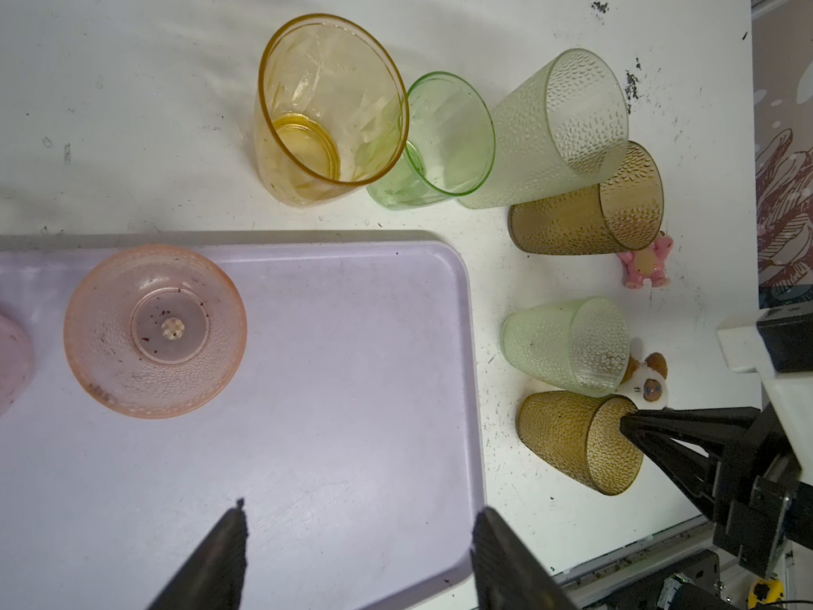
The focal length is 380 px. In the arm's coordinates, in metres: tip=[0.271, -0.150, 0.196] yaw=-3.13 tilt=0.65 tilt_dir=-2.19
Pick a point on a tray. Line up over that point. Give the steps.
Tray: pixel (21, 553)
Going straight down, the gripper lands at: (244, 401)
Offset right in the image: about -0.120 m
Offset up in the image: about -0.071 m
Image right, in the arm's axes = (cos(yaw), sin(yaw)) = (cos(-3.13), sin(-3.13)) = (-1.000, -0.012)
Image up, in the arm's axes = (-sin(yaw), cos(yaw)) = (0.012, -1.000)
Move = offset right * image right + offset up * image up = -0.120 * (-1.000, -0.012) + (-0.071) * (0.012, -1.000) = (0.119, 0.072) m
New position = tip + move = (0.271, -0.150) + (0.119, 0.072) = (0.390, -0.078) m
Length of the move = sqrt(0.119^2 + 0.072^2) = 0.139 m
Lined up before moving (within 0.02 m)? 0.139 >= 0.02, so no
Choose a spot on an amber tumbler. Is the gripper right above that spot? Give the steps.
Amber tumbler: pixel (568, 424)
Going straight down, the gripper lands at: (244, 401)
Offset right in the image: about 0.239 m
Offset up in the image: about -0.027 m
Image right, in the arm's axes = (cos(yaw), sin(yaw)) = (cos(-3.13), sin(-3.13)) = (-1.000, -0.012)
Image up, in the arm's axes = (-sin(yaw), cos(yaw)) = (0.012, -1.000)
Move = offset right * image right + offset up * image up = 0.239 * (-1.000, -0.012) + (-0.027) * (0.012, -1.000) = (-0.239, 0.024) m
New position = tip + move = (0.271, -0.150) + (-0.239, 0.024) = (0.032, -0.126) m
Length of the move = sqrt((-0.239)^2 + 0.024^2) = 0.240 m
Lined up (within 0.02 m)? 0.240 >= 0.02, so no
